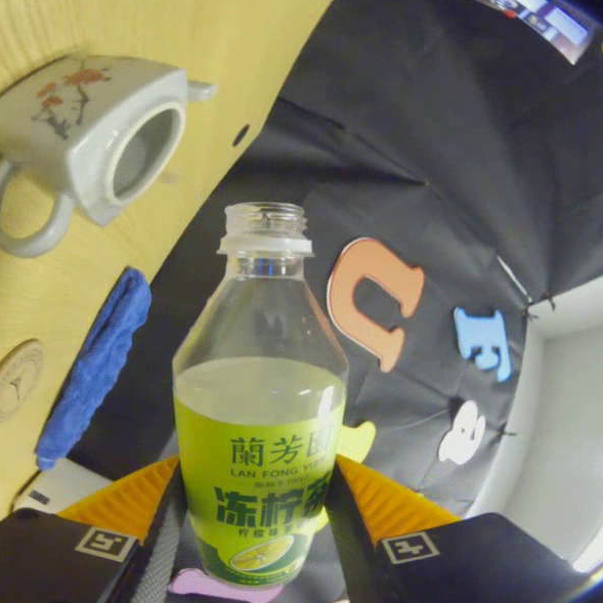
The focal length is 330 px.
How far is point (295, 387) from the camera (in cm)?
8.9
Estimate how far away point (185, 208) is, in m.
0.562
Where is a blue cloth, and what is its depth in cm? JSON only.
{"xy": [98, 363], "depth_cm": 47.0}
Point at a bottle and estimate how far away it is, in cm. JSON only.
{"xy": [257, 360], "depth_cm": 9.1}
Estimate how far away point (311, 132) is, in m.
0.810
